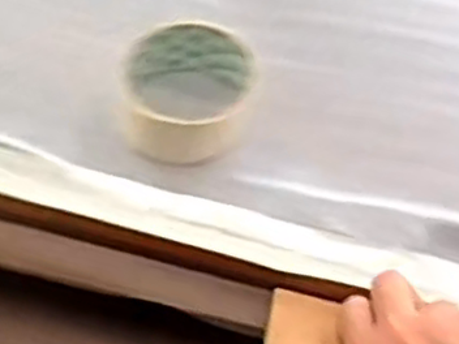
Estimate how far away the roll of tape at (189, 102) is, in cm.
54.9
